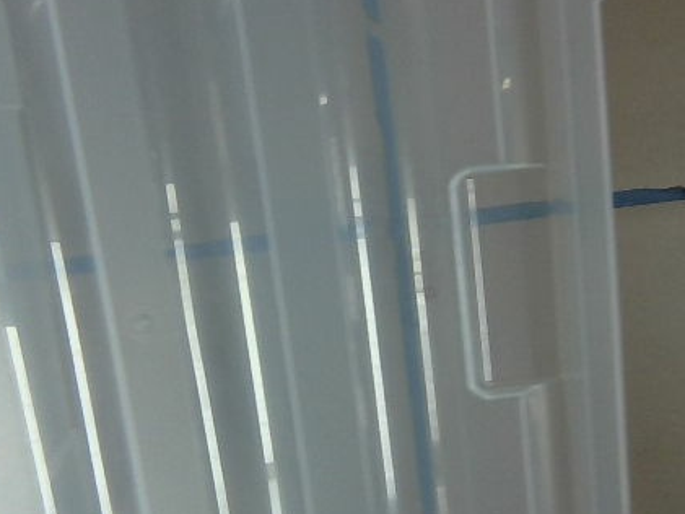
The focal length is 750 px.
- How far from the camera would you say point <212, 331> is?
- 46.0 centimeters
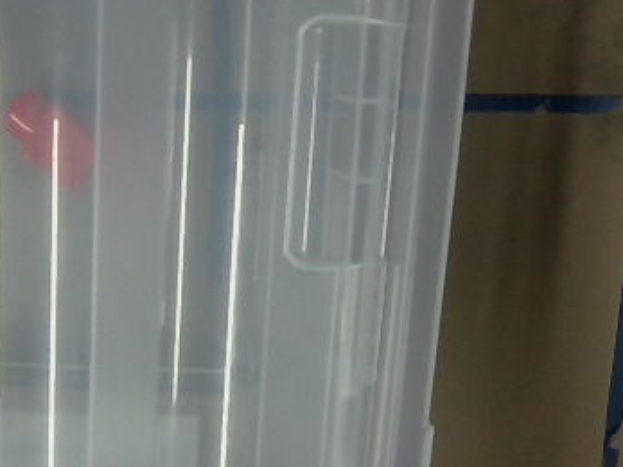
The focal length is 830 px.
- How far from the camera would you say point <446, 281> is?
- 48.9 centimeters
